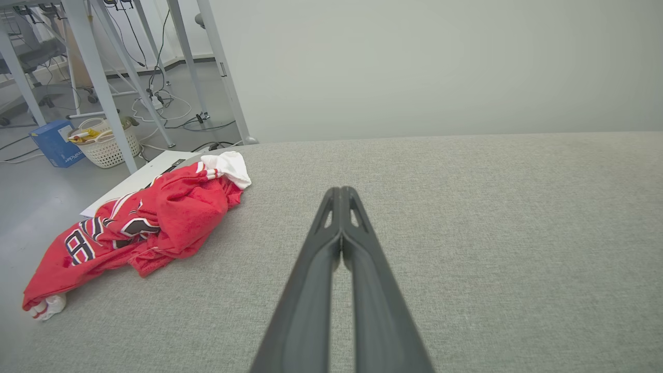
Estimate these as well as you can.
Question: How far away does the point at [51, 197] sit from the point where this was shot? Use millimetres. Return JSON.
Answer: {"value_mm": 1025}

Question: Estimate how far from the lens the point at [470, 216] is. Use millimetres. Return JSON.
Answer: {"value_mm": 279}

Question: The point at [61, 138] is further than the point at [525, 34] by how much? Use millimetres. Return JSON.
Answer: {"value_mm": 645}

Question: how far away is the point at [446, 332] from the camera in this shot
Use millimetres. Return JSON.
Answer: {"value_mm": 196}

